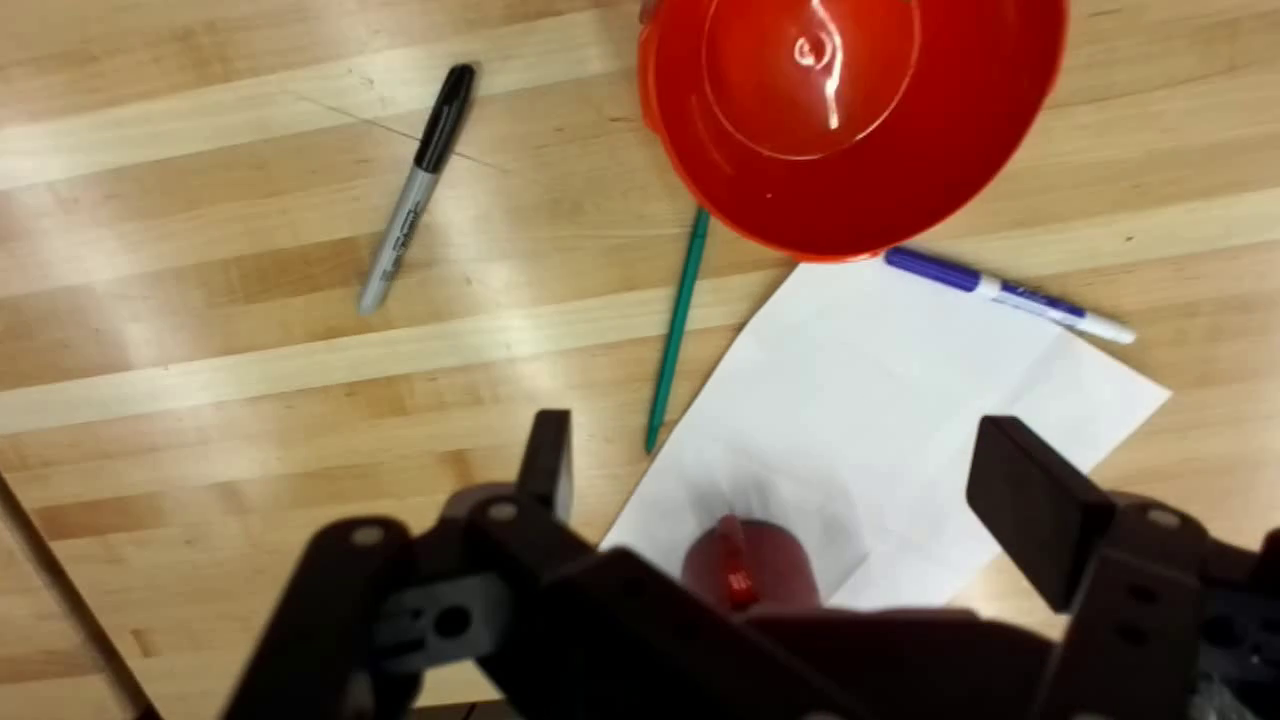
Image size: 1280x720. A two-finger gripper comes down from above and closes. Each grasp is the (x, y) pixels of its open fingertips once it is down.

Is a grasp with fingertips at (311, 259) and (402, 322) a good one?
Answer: No

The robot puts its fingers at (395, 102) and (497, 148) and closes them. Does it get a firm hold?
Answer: Yes

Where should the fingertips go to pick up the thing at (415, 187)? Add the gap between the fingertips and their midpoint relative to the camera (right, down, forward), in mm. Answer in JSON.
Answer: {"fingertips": [[390, 94], [496, 171]], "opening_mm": 57, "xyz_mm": [-92, -107, 344]}

